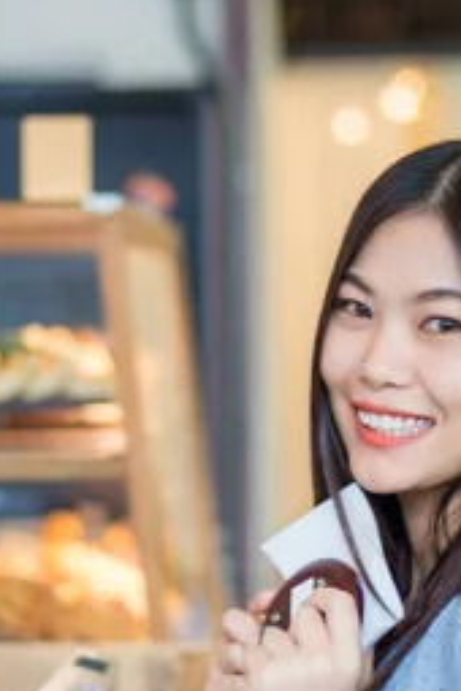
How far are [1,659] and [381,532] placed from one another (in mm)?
1169

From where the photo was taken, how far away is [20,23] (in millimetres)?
5145

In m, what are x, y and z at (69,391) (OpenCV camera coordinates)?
(-0.26, 0.07, 3.20)

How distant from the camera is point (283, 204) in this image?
12262 millimetres

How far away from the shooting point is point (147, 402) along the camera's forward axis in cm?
305

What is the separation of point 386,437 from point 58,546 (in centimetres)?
211

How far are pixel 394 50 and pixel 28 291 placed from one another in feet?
27.1

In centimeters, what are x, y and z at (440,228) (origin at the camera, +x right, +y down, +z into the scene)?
(15, -8, 143)

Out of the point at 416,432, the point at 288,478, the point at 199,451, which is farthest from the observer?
the point at 288,478

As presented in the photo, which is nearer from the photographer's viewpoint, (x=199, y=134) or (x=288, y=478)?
(x=199, y=134)

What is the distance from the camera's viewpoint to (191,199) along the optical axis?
17.2 ft

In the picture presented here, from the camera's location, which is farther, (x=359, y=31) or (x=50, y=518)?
(x=359, y=31)

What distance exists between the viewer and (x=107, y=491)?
10.7 feet

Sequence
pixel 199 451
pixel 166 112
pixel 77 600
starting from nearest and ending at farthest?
pixel 77 600 → pixel 199 451 → pixel 166 112

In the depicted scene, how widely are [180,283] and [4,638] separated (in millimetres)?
1044

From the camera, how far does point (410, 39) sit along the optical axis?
454 inches

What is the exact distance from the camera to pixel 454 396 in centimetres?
141

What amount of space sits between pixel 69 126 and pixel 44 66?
165 mm

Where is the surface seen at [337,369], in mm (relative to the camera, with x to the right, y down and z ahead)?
(79, 18, 1472)

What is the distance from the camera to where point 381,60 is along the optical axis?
460 inches

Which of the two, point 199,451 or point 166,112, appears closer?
point 199,451

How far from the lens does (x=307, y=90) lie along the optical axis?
12218 millimetres

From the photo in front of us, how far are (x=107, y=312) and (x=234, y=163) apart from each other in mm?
2683
